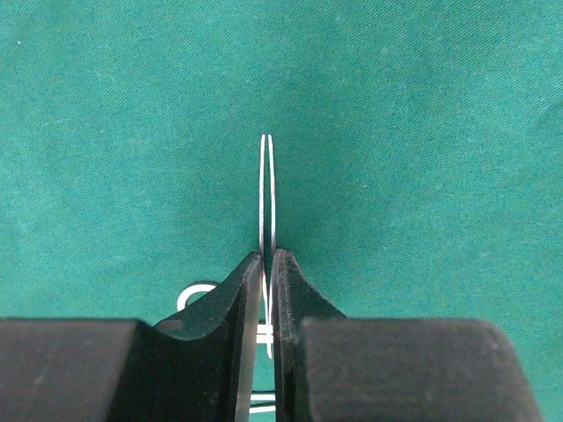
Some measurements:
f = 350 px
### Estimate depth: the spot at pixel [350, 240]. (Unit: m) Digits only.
0.142

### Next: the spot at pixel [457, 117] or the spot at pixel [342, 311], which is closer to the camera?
spot at pixel [457, 117]

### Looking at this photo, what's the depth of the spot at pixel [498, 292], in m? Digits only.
0.143

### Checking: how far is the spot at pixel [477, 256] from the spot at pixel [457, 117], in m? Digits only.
0.057

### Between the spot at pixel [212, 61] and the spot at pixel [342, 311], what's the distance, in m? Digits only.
0.115

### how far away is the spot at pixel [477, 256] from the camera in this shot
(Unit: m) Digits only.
0.138

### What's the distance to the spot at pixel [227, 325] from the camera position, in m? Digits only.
0.075

